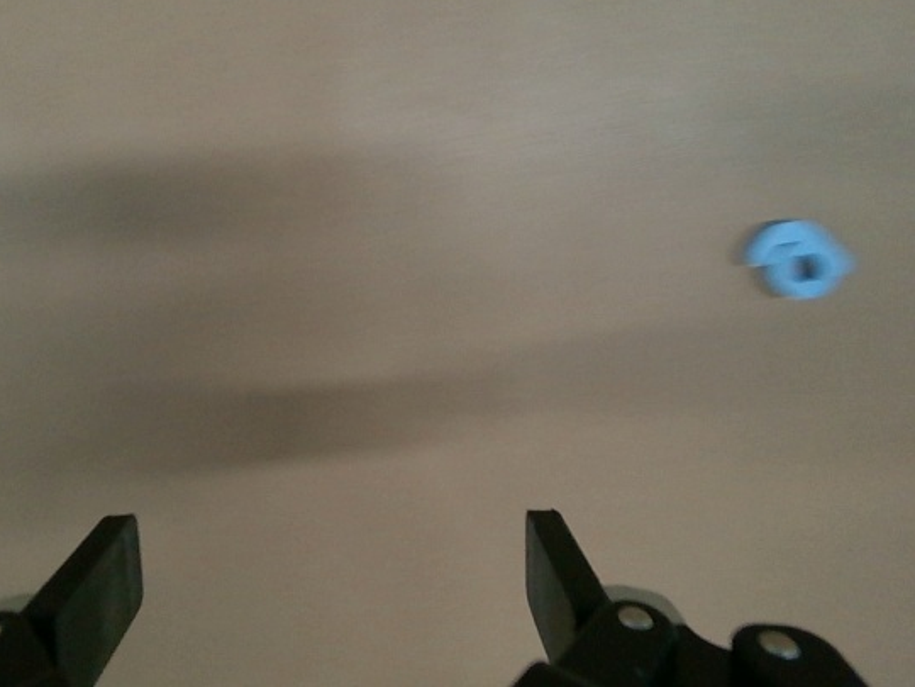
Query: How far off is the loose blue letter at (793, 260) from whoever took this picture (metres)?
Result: 0.249 metres.
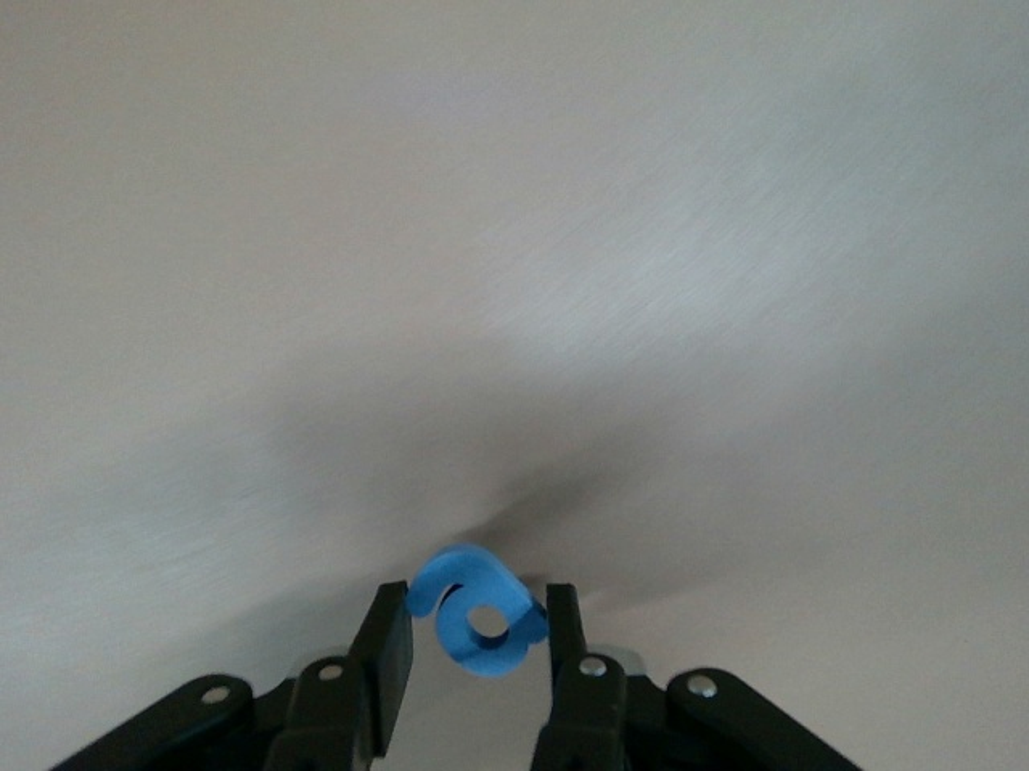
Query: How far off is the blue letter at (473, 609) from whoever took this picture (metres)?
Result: 0.168 metres.
